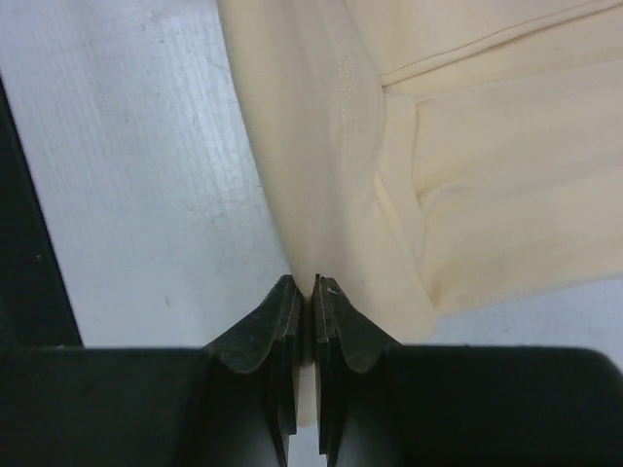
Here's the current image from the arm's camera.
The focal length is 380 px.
Work out how far the point at 455,189 is from the camera's viewpoint.
a: 6 centimetres b: 10 centimetres c: 19 centimetres
c
Estimate the distance from the camera to the point at 250,277.
a: 21 centimetres b: 40 centimetres c: 77 centimetres
a
Distance of the point at 419,266 from camera < 40 centimetres?
a: Yes b: No
a
The point at 237,80 is how far from the camera?
a: 17 centimetres b: 10 centimetres
a
Tell me the distance between the camera and the point at 21,187.
a: 43 centimetres b: 21 centimetres
b
What's the depth of the point at 578,266 in this frame?
a: 19 centimetres b: 33 centimetres
a
I need the actual distance from the point at 455,189 to the point at 578,266, not the on-screen one.
a: 1 centimetre b: 8 centimetres c: 4 centimetres d: 2 centimetres
b
